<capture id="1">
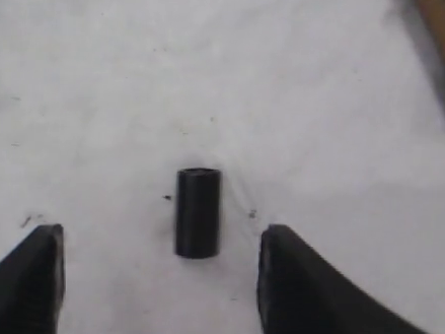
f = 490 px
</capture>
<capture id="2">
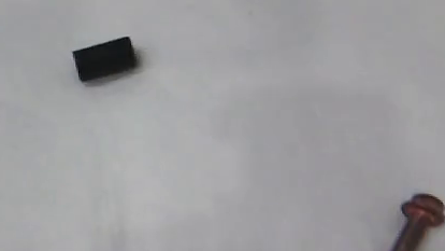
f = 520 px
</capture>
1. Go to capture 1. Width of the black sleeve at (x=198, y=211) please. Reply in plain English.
The physical width of the black sleeve at (x=198, y=211) comes out to 19 millimeters.
